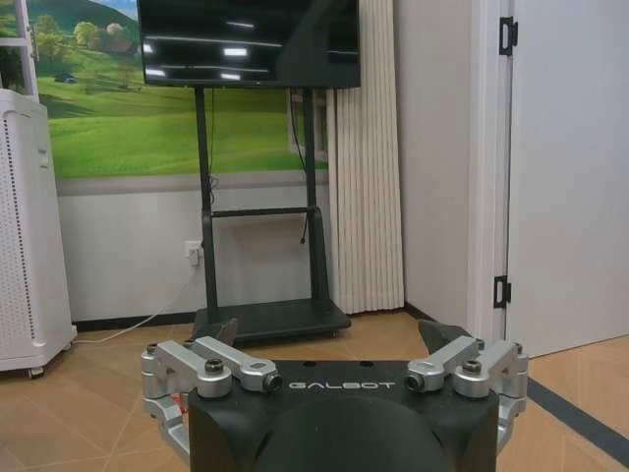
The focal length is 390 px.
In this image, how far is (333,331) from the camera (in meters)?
1.79

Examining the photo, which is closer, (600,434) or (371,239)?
(600,434)

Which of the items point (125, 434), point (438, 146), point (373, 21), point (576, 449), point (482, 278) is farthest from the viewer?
point (373, 21)

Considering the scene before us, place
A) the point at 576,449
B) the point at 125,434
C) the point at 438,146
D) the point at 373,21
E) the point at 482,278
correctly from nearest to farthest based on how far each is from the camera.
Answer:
the point at 576,449 < the point at 125,434 < the point at 482,278 < the point at 438,146 < the point at 373,21

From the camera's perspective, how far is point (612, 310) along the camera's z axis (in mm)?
1613

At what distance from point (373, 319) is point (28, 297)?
1.50 meters

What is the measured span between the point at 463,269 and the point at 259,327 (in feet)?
2.93

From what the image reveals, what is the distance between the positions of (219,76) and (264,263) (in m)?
0.94

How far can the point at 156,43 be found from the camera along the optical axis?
1591 millimetres

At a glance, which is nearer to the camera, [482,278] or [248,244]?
[482,278]

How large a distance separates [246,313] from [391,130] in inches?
45.94

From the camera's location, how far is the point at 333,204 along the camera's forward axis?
1.96m

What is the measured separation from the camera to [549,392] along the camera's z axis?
127.1 centimetres

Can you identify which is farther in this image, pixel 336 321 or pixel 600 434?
pixel 336 321

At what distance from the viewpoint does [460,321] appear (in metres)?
1.57

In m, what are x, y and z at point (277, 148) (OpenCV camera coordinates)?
(-0.165, -0.468, 2.002)

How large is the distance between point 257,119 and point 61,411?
147.6cm

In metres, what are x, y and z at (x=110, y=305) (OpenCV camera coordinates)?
(-1.013, 0.337, 1.954)

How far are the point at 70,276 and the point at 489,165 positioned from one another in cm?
196.2

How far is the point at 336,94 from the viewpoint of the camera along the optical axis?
1892mm

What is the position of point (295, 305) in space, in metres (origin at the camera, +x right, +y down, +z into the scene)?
(-0.073, 0.339, 1.983)

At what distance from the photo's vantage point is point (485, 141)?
1370 mm

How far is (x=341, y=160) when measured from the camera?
1.92 m
